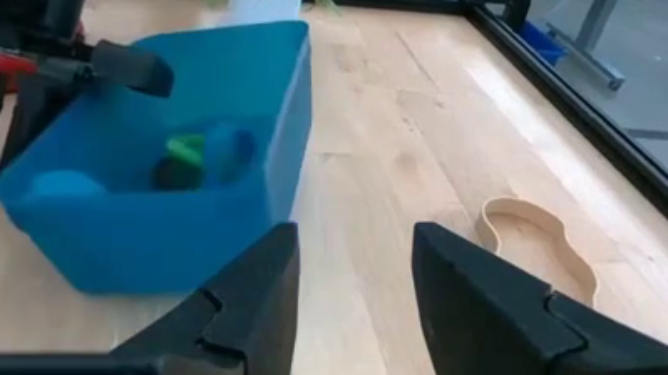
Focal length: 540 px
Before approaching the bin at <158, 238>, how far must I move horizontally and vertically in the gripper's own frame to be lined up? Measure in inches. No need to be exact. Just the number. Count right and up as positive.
-3, -3

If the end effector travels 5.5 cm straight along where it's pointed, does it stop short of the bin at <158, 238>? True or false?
True

